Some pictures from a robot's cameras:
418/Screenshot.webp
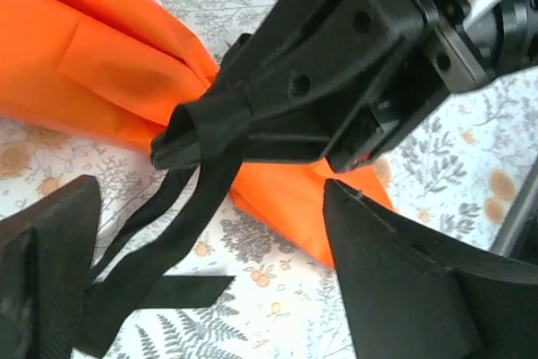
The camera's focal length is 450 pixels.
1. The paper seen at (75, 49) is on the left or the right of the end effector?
left
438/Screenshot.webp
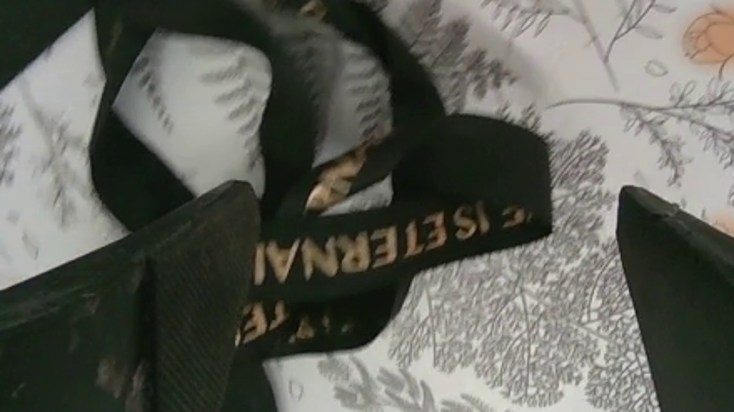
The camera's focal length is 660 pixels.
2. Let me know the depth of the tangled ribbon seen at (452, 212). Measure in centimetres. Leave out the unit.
20.6
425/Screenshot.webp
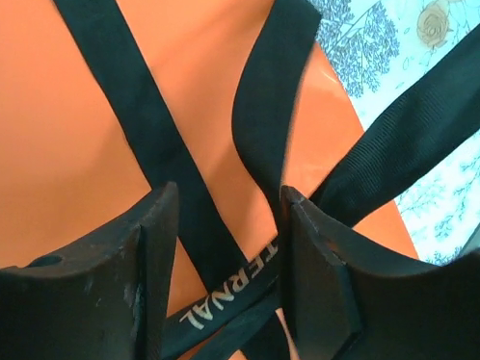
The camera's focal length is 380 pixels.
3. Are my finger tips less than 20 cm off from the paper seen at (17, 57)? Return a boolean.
true
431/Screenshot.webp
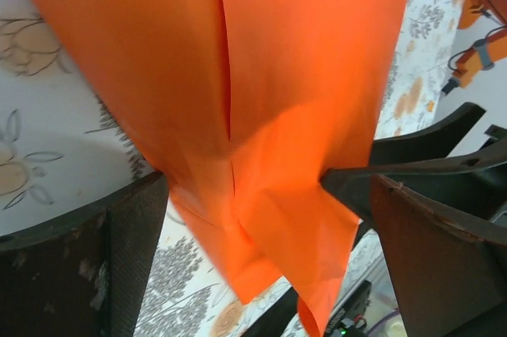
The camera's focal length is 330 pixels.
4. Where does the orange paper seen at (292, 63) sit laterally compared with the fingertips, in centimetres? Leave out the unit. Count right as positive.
+1.2
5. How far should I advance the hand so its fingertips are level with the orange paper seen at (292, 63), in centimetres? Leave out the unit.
4.9
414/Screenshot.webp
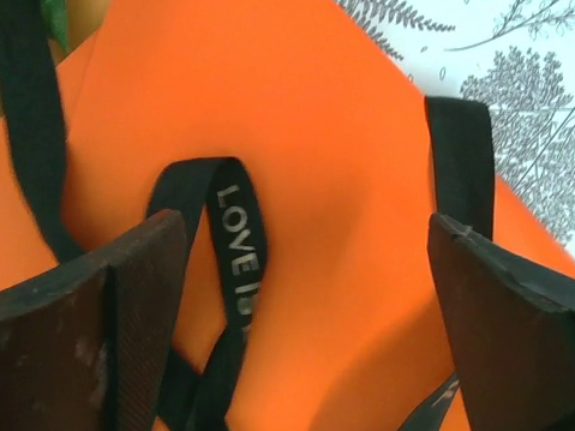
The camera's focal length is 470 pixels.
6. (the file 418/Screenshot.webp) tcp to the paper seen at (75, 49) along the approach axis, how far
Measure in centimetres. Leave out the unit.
14.7
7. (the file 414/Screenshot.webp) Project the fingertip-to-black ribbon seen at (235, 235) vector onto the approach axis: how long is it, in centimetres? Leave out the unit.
2.3
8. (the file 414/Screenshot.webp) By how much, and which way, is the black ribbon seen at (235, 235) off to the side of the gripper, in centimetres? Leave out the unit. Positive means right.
-2.9
